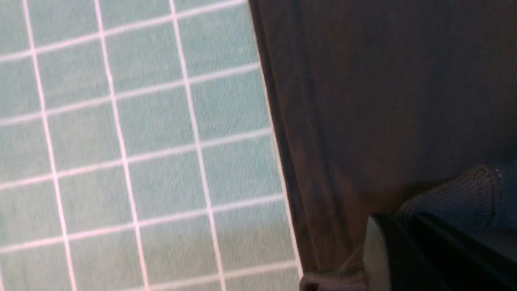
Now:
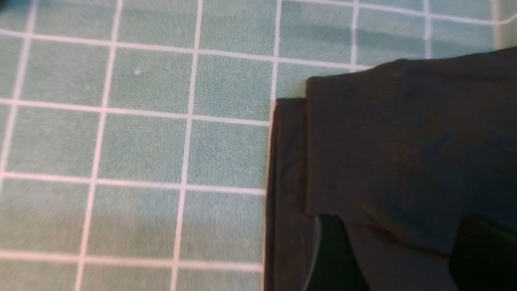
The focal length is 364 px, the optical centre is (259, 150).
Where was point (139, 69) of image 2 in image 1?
out of view
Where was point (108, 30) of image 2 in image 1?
out of view
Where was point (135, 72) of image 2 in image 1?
out of view
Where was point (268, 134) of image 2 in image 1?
out of view
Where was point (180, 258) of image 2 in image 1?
[174, 11]
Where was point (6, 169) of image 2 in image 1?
out of view
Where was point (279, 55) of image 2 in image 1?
out of view
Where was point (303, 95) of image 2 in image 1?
out of view
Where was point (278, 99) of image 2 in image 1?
out of view
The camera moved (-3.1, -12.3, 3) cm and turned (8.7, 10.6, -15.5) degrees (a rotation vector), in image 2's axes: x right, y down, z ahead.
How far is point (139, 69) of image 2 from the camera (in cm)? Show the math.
Same point in image 1: out of view, so can't triangulate
Estimated depth: about 20.5 cm
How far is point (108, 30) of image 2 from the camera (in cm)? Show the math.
Same point in image 1: out of view, so can't triangulate
Estimated depth: about 20.7 cm
